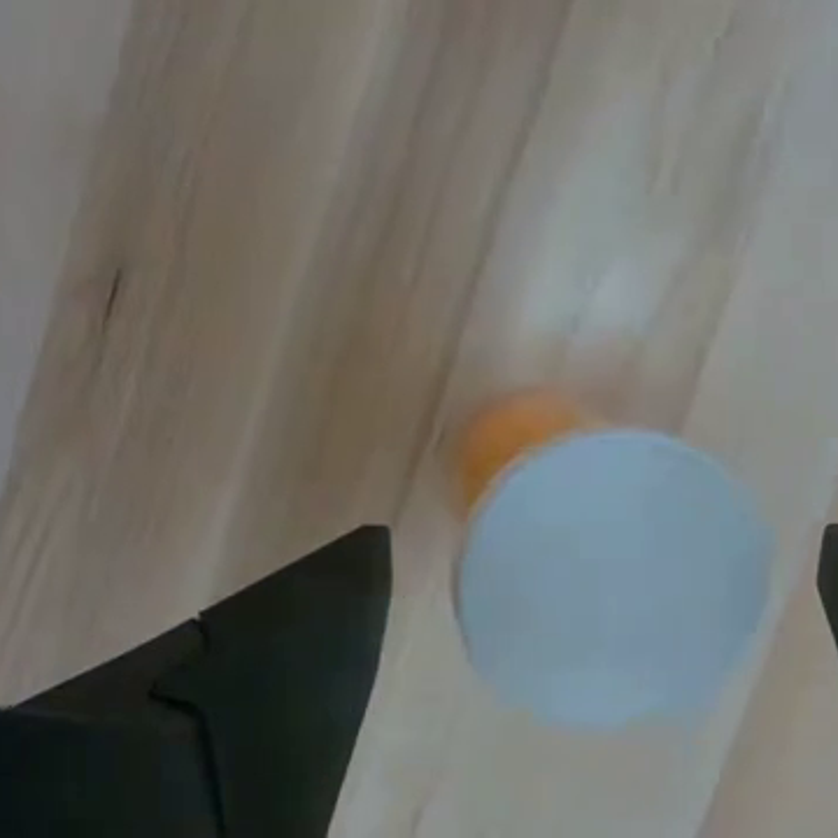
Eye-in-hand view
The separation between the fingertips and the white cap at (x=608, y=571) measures 0.2 in.
